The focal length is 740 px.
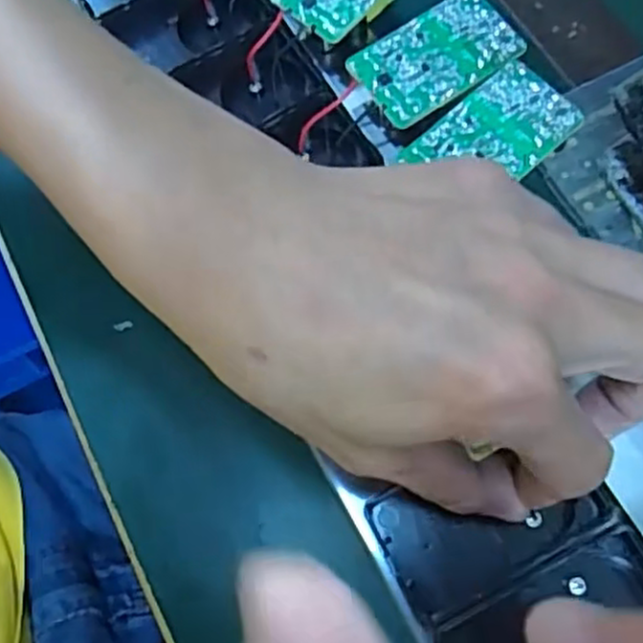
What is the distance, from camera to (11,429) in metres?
0.520

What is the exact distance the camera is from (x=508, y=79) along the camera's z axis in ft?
0.893

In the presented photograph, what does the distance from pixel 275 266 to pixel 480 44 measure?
0.522ft

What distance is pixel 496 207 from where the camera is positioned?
0.628 ft

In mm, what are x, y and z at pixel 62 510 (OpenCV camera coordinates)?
(-148, 108, 439)

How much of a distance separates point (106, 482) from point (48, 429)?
191mm

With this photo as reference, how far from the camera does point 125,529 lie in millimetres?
325

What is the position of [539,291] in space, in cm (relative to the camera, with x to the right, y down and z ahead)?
(5.4, -0.8, 18.0)

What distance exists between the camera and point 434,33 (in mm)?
285

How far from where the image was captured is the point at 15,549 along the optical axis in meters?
0.414

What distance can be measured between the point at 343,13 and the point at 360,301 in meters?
0.166

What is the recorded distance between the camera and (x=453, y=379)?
6.76 inches

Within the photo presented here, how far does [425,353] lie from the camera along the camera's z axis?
0.172m

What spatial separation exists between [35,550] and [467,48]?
1.117 ft

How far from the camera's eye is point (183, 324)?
192mm

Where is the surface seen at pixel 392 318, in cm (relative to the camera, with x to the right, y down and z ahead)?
(1.7, -0.1, 17.5)
